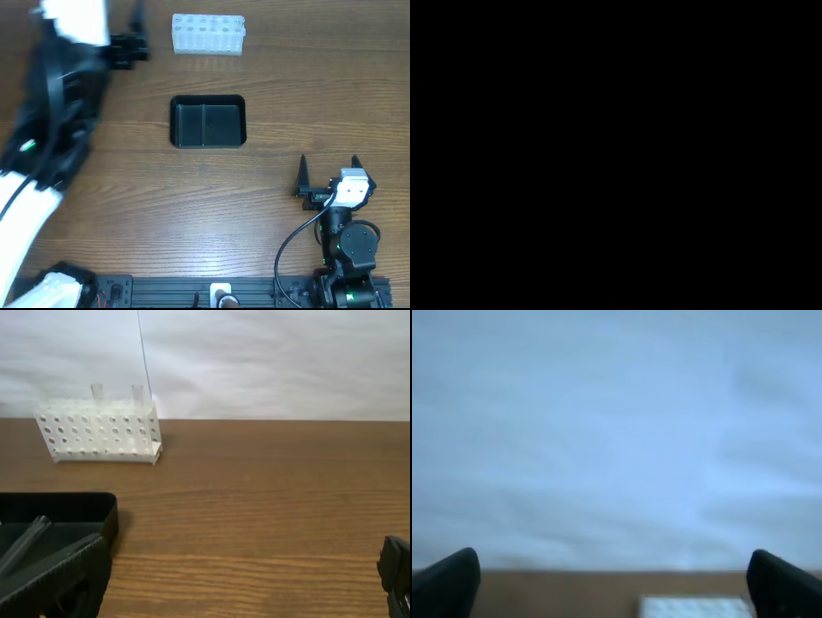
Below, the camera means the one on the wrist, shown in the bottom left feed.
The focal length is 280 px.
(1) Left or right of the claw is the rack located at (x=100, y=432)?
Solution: left
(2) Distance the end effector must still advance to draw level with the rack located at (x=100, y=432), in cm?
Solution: 35.0
